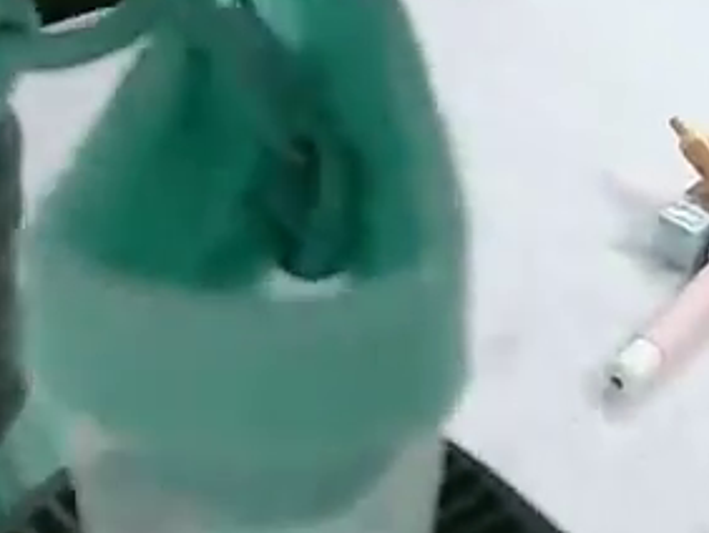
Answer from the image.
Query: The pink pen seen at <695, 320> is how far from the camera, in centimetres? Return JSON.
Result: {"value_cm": 28.6}
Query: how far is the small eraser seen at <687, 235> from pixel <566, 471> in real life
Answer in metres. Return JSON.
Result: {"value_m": 0.078}
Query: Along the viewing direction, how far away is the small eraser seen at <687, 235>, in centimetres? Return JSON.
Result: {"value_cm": 30.4}
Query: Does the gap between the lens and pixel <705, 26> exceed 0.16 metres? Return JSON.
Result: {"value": true}
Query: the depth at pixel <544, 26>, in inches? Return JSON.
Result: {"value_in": 13.6}
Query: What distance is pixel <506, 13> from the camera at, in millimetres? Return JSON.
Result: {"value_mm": 346}
